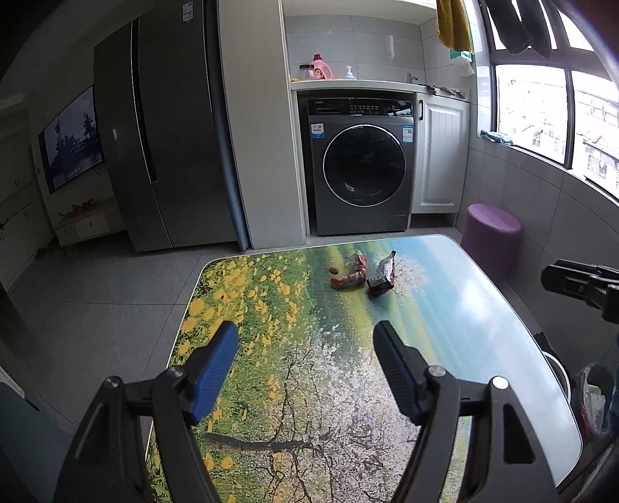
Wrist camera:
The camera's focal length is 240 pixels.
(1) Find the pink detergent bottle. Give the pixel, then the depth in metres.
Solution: [321, 68], 1.287 meters
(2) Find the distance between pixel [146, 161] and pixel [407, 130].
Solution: around 1.551 meters
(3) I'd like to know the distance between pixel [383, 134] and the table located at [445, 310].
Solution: around 1.106 meters
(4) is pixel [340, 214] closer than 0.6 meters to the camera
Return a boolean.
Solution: false
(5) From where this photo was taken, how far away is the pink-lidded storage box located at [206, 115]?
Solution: I can't tell, because I don't see any pink-lidded storage box.
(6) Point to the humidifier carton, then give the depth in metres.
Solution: There isn't a humidifier carton in this view.
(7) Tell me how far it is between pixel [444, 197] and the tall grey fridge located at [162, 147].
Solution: around 1.802 meters
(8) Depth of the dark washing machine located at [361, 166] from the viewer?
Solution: around 1.216 meters
